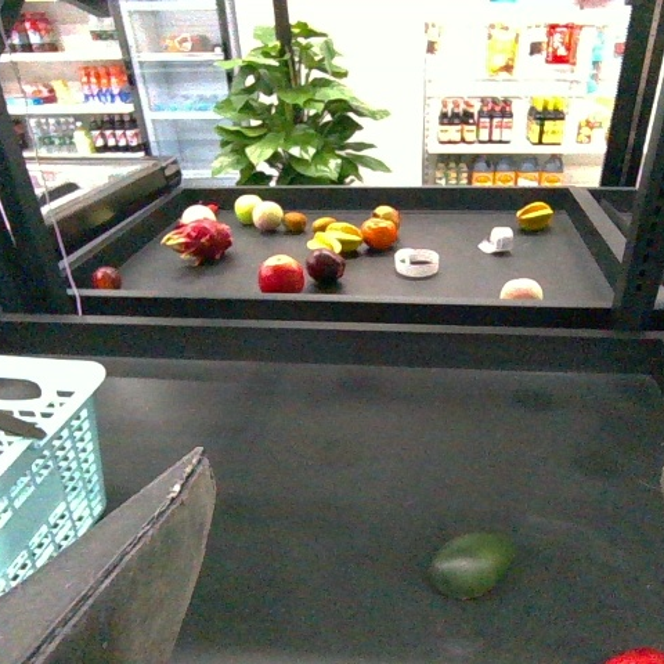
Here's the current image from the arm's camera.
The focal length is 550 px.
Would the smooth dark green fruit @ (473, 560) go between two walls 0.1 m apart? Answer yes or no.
yes
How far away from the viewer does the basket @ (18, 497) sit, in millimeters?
507 mm
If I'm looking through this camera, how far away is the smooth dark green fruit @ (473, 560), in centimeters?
53.8 cm
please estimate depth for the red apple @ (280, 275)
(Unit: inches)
44.3 in
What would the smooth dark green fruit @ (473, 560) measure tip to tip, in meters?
0.085 m
